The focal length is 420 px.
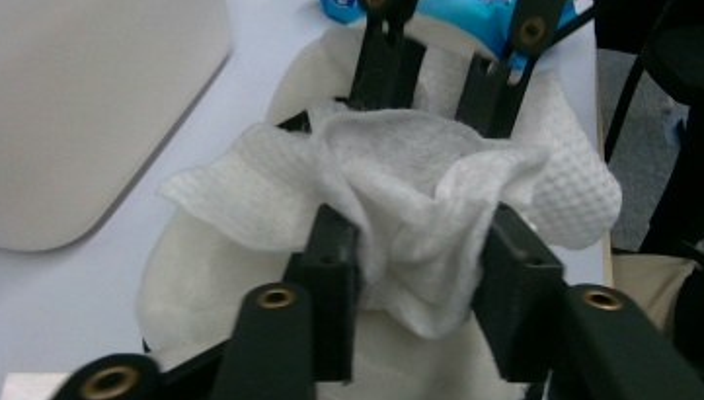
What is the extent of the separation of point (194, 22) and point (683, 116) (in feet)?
5.40

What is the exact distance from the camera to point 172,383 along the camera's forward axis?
0.206ft

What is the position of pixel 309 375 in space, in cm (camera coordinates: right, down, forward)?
(-0.5, 2.2, 5.4)

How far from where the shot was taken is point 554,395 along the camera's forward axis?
0.234 feet

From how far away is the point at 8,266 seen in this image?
253mm

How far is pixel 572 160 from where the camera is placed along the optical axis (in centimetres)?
11.4

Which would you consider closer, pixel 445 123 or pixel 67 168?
pixel 445 123

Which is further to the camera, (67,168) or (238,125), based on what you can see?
(238,125)

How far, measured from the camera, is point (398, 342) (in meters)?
0.11

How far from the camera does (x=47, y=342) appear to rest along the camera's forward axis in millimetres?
225

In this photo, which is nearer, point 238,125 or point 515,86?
point 515,86

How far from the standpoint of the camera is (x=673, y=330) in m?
0.33

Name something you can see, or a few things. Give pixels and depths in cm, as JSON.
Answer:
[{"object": "white embossed paper wipe", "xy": [420, 190], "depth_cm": 9.4}]

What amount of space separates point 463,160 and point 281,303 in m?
0.05

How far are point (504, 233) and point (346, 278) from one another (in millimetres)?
33

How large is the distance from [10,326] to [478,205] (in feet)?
0.85

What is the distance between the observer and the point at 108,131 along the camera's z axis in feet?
0.83

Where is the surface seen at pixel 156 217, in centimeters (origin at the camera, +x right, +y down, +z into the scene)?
(-12.3, 1.1, 27.4)
